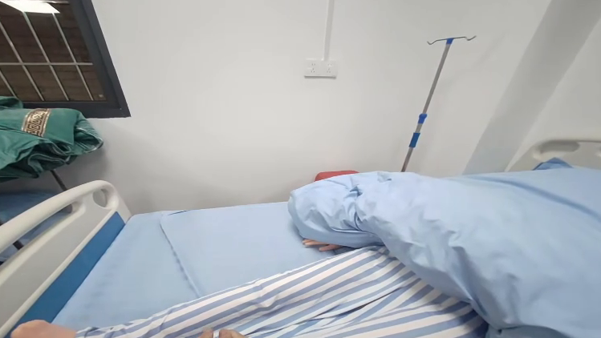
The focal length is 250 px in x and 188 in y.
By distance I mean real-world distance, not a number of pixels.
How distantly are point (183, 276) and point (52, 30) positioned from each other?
1528mm

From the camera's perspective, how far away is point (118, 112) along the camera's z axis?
1256 mm

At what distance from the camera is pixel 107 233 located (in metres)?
0.79

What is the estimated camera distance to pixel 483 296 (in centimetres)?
38.1

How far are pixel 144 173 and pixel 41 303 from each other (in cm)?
95.5

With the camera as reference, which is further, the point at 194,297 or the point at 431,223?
the point at 194,297

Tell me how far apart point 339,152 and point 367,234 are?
87.3 centimetres

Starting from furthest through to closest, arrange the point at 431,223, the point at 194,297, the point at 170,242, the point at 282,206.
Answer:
the point at 282,206 > the point at 170,242 > the point at 194,297 > the point at 431,223

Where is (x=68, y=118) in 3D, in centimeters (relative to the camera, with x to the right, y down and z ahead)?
(-101.7, -28.6, 106.6)

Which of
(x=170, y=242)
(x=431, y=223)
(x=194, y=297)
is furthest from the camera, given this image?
(x=170, y=242)

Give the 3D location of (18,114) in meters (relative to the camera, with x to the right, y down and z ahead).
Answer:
(-1.077, -0.273, 0.914)

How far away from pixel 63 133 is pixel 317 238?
3.856ft

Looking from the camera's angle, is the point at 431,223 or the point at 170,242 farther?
the point at 170,242

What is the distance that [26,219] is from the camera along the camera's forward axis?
47.7cm

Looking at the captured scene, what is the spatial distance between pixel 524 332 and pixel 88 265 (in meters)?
0.99

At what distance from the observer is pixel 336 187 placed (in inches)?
30.93

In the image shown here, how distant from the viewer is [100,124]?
1.25 m

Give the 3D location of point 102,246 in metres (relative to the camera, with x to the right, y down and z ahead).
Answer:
(-0.671, 0.341, 0.734)

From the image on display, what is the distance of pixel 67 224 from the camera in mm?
607

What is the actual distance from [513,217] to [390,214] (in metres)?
0.20

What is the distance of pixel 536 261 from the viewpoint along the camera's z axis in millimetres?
365

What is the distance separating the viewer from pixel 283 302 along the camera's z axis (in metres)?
0.50
